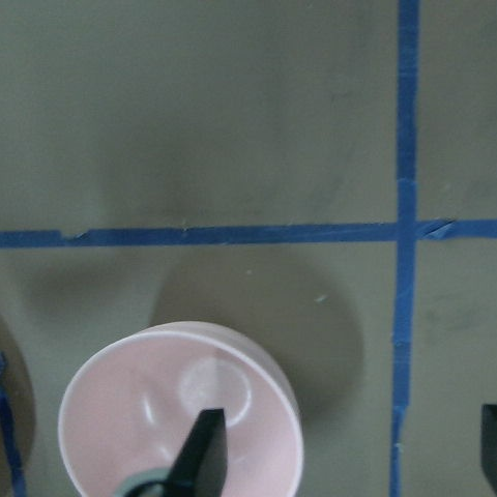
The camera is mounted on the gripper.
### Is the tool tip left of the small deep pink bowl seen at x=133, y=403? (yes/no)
No.

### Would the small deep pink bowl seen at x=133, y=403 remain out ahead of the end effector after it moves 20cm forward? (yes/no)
No.

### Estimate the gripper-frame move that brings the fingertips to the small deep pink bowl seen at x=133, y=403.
11.5cm to the left, 3.9cm down, 10.4cm forward.

